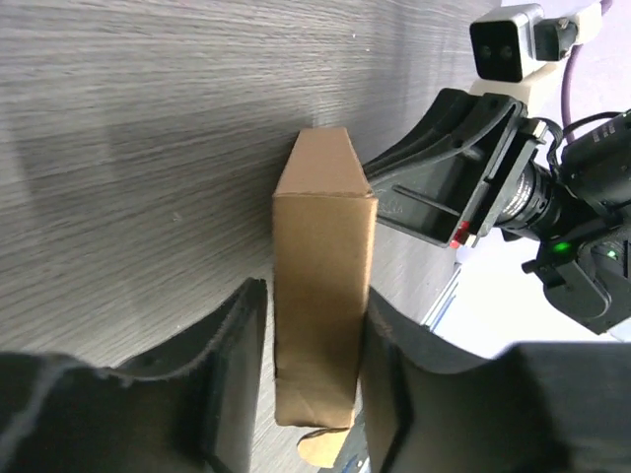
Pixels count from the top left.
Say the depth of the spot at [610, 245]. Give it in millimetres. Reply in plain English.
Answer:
The camera is separated from the spot at [610, 245] by 285 mm.
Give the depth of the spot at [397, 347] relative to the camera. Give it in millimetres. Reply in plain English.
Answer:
The spot at [397, 347] sits 79 mm from the camera.
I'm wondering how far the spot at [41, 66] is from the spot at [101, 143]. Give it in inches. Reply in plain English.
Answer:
The real-world distance between the spot at [101, 143] and the spot at [41, 66] is approximately 1.0 in.
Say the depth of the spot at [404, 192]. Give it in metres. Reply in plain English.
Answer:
In this image, the depth of the spot at [404, 192] is roughly 0.240 m.
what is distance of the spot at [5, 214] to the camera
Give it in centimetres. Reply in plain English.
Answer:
The range from the camera to the spot at [5, 214] is 10.9 cm.
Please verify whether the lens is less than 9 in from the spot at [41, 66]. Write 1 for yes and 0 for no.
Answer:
1
